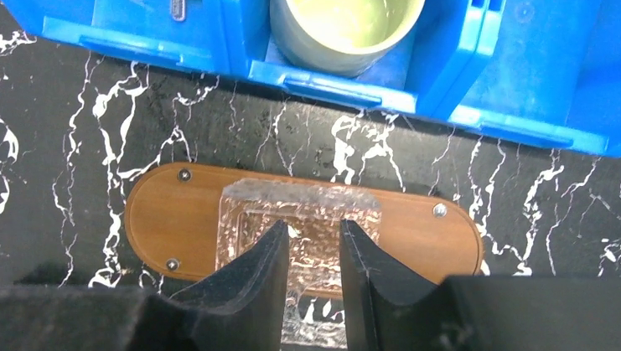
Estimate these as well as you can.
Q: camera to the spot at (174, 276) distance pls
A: 313 mm.
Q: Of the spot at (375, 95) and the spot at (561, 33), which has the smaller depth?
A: The spot at (375, 95).
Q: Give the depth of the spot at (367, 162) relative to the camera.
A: 331 mm.
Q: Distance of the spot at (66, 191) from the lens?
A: 335 mm.
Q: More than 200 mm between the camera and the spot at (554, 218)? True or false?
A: True.
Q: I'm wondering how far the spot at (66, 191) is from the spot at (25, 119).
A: 73 mm.
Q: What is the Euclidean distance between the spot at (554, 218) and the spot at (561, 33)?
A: 168 mm.
